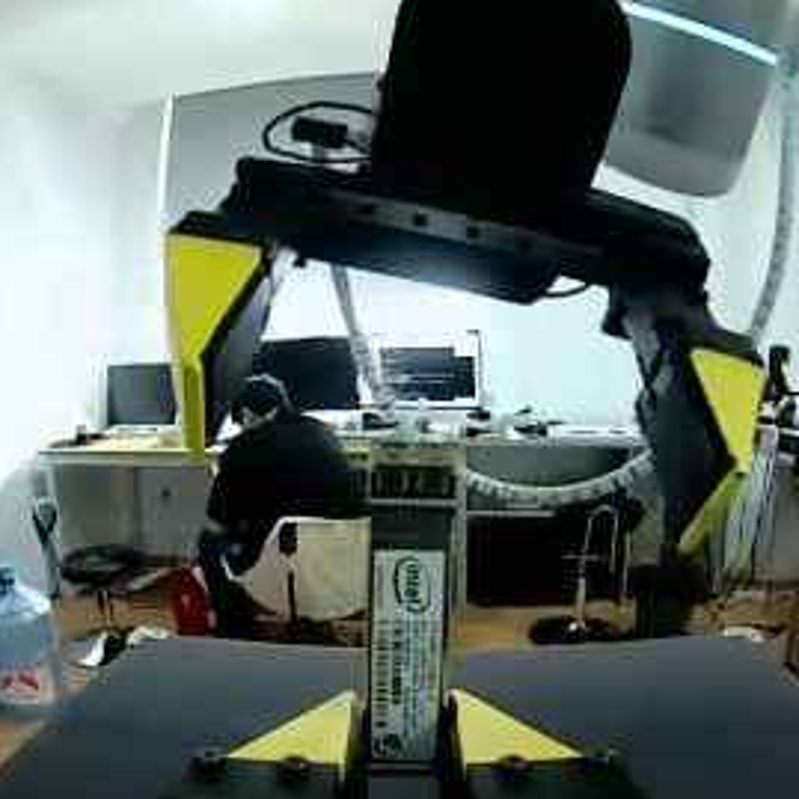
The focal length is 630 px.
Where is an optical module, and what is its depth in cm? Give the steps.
Position in the image: (408, 598)
Endpoints: (369, 603), (450, 604)
Size in the image = √((450 − 369)² + (604 − 603)²) = 81 px
True size ≈ 1.5 cm
Distance = focal length × true size / size in the image = 630 × 1.5 / 81 = 11.7 cm
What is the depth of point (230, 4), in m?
2.050
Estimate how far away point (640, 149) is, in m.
0.272
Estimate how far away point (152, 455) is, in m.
2.468
